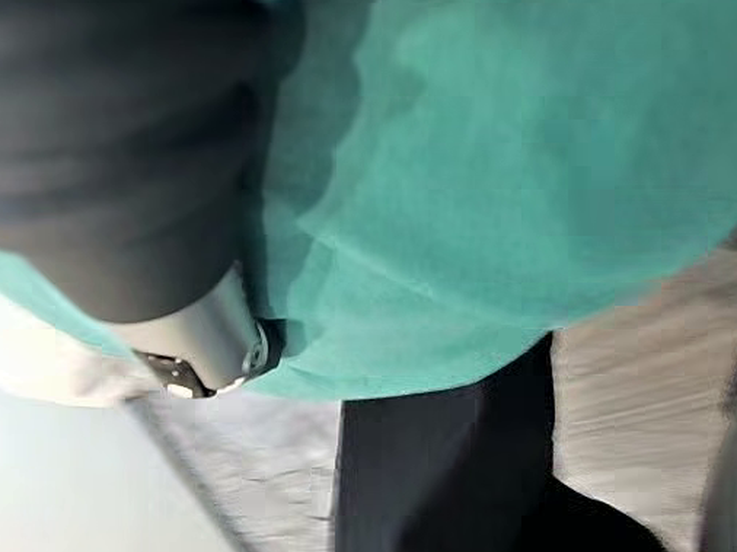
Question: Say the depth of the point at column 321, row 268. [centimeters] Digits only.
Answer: 10.5

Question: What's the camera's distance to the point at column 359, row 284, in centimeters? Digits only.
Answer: 10.7

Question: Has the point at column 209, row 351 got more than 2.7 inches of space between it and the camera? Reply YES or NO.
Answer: YES

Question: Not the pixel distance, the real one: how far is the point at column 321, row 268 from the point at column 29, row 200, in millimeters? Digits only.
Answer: 59

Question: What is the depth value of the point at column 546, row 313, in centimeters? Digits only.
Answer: 11.1

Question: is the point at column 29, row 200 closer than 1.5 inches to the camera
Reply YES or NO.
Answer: NO

